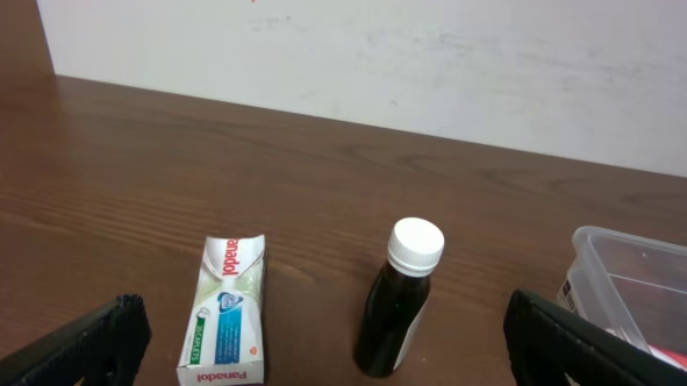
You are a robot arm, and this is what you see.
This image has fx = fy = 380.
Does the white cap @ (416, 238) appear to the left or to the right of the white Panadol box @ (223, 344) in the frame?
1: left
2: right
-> 2
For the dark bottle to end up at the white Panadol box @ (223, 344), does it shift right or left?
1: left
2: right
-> 1
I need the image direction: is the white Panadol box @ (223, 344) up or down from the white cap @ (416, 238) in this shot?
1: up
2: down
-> 2
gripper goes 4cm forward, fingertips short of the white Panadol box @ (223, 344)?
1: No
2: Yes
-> 2
